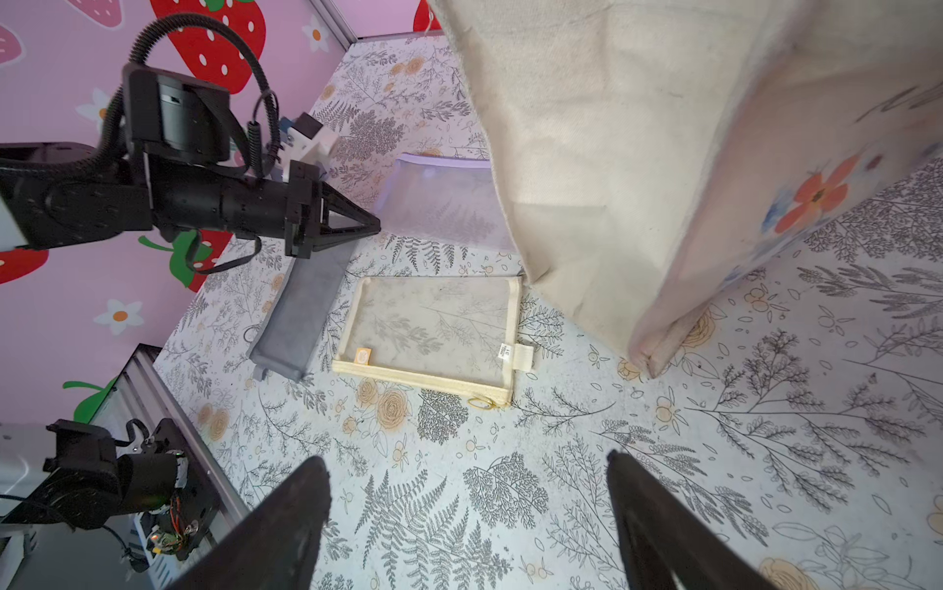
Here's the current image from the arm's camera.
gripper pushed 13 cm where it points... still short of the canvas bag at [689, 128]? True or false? false
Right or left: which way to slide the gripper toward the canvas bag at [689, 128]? To grasp the canvas bag at [689, 128], the jaws have to slide right.
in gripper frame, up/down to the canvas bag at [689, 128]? For the arm to point straight at the canvas bag at [689, 128], its up/down shift in the gripper's own frame is 8.2 cm up.
